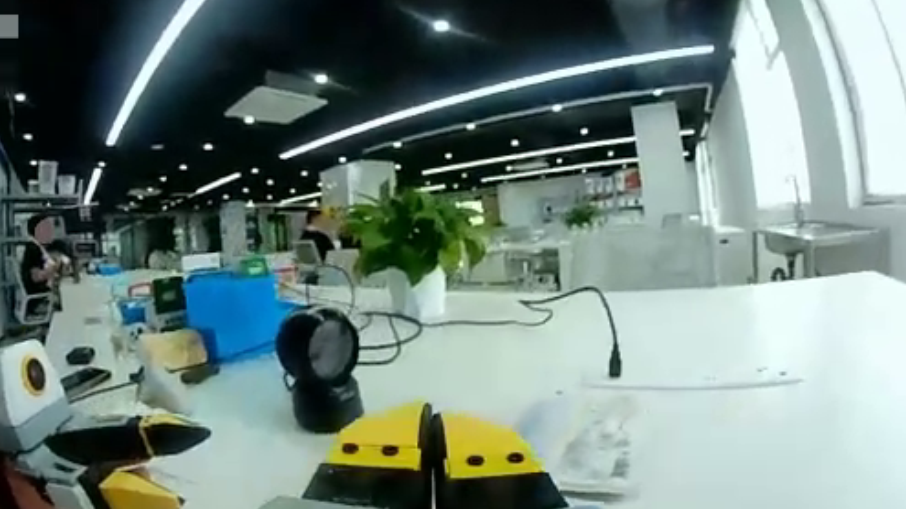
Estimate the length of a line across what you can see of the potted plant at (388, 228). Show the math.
Physical span ≈ 26.2 cm
Opposite edges: (355, 205), (449, 272)
Span in pixels = √((449 − 355)² + (272 − 205)²) = 115 px
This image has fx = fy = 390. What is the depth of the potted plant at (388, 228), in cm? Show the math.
Depth = focal length × physical span / span in pixels = 390 × 26.2 / 115 = 88.9 cm
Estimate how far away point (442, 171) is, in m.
5.305
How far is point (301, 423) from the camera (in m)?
0.363
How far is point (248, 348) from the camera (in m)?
0.599
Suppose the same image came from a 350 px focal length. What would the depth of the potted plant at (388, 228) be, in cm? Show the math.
Depth = focal length × physical span / span in pixels = 350 × 26.2 / 115 = 79.7 cm
